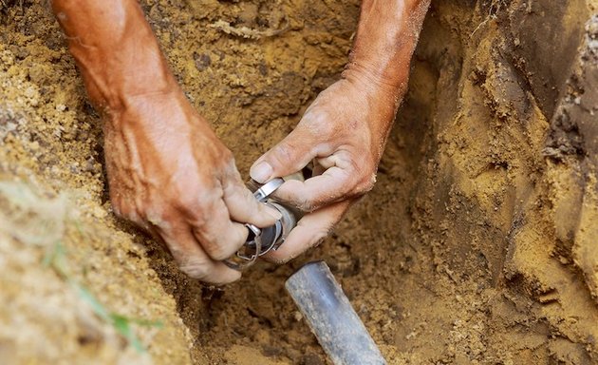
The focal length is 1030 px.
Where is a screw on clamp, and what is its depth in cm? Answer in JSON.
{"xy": [266, 234], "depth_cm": 70.9}
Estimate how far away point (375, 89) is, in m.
0.806
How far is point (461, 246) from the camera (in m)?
0.818
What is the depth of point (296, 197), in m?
0.725
